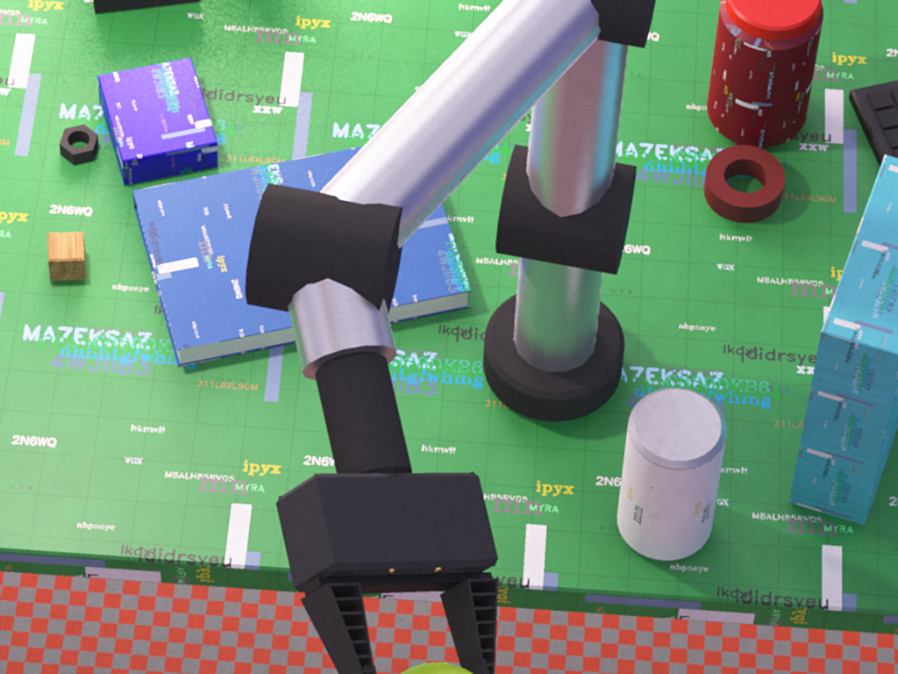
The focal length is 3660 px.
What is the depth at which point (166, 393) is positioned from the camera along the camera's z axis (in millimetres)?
2599

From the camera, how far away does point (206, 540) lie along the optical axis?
2528mm

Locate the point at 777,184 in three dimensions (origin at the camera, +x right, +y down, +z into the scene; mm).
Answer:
(242, -112, 2700)

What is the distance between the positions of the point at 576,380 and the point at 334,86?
0.343m

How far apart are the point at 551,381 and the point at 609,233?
0.571 ft

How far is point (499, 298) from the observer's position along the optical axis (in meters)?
2.656

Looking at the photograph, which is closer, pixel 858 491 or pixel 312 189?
pixel 858 491

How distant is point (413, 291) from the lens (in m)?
2.631

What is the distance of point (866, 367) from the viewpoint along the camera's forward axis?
2.406m

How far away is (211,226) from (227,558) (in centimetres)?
27.2

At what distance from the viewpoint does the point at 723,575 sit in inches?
99.32

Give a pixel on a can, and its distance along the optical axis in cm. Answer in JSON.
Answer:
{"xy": [671, 473], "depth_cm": 243.6}

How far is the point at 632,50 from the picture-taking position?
9.176ft

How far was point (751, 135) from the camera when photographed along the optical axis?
8.943 ft

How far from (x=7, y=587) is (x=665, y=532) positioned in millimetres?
1036

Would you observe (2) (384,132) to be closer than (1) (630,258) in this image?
Yes

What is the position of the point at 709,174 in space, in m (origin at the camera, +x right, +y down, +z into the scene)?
(0.192, -0.120, 2.704)

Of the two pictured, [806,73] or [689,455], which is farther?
[806,73]
